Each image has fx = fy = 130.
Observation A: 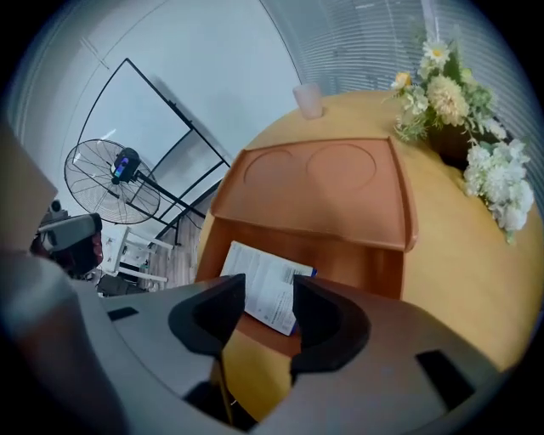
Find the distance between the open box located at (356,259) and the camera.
0.143 metres or so.
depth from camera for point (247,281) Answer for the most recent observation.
0.164 metres.
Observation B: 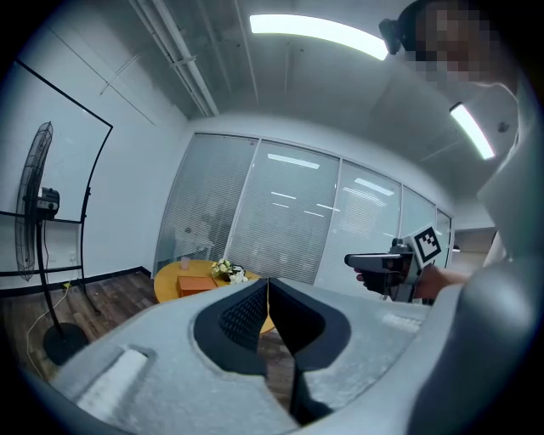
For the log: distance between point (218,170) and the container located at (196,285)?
Roughly 1.460 metres.
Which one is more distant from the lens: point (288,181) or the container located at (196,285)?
Farther: point (288,181)
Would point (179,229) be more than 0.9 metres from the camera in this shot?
yes
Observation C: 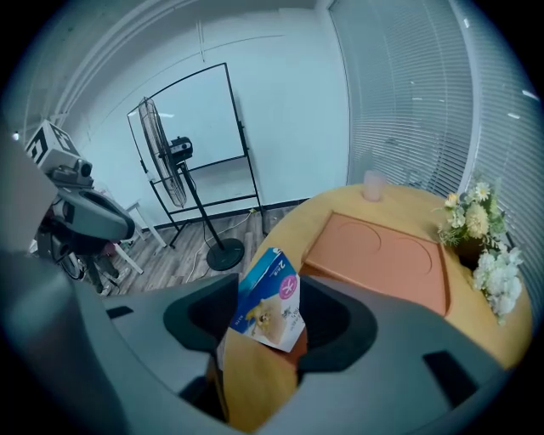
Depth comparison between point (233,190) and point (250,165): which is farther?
The more distant is point (233,190).
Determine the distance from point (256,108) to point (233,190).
About 1.059 metres, straight-line.
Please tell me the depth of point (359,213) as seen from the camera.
Point (359,213) sits about 0.366 metres away.
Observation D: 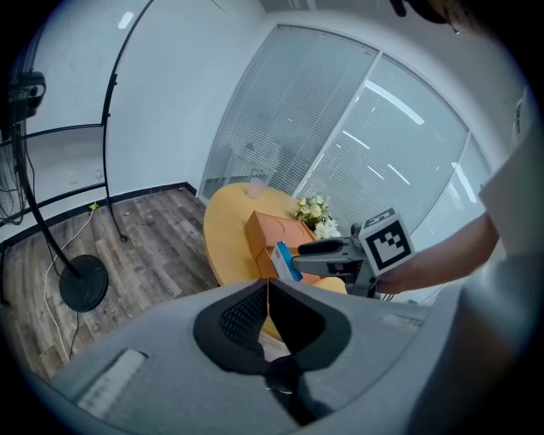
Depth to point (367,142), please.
The camera is 0.814 metres from point (367,142).
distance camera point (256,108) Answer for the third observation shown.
Point (256,108) sits about 1.198 metres away.
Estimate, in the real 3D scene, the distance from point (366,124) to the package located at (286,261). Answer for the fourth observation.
About 1.240 metres, straight-line.
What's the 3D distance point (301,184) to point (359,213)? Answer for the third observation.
It comes to 1.450 metres.
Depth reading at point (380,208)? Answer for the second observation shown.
Estimated at 1.481 metres.
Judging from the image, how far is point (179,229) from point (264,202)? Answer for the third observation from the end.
Best guess: 1.275 metres.
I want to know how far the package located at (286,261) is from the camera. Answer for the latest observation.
The package located at (286,261) sits about 0.236 metres away.
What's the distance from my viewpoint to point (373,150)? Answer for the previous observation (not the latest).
Maybe 0.900 metres.
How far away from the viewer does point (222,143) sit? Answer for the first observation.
Depth: 1.427 metres.
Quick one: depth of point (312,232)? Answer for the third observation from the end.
Looks like 1.497 metres.
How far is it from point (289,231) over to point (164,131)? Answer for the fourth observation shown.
Looks like 1.591 metres.
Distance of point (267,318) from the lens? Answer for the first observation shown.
Roughly 0.133 metres from the viewpoint.
